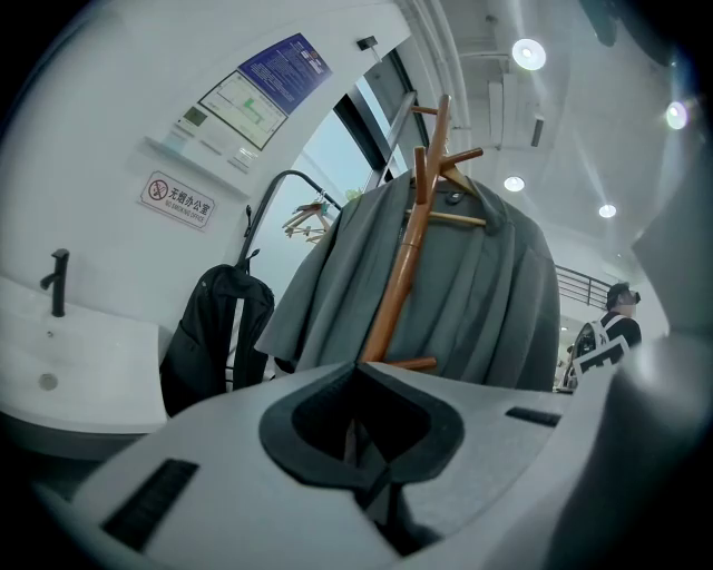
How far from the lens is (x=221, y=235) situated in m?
0.48

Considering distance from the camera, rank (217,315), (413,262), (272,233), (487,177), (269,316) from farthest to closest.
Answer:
(487,177)
(272,233)
(269,316)
(217,315)
(413,262)

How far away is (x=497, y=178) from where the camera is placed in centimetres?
332.2

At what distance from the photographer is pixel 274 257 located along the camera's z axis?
0.95m

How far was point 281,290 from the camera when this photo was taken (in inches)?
41.12

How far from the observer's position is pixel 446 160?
10.30 inches

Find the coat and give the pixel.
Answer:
(502, 291)

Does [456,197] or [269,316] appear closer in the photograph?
[456,197]

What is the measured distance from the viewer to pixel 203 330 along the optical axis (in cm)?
36.0

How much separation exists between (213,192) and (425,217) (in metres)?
0.63

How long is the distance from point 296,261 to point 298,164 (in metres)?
0.66

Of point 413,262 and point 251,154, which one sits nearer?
point 413,262

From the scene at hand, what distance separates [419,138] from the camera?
2489 mm

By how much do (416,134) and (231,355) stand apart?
3761 mm

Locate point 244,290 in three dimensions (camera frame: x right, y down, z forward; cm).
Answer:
(-37.5, 2.5, 50.8)

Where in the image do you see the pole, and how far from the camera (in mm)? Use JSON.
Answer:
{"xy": [407, 262], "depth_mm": 258}

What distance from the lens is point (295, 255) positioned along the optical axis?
1062 millimetres

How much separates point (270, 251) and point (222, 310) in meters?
0.56

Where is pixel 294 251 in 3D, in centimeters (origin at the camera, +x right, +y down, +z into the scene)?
(-39.5, -20.6, 104.6)
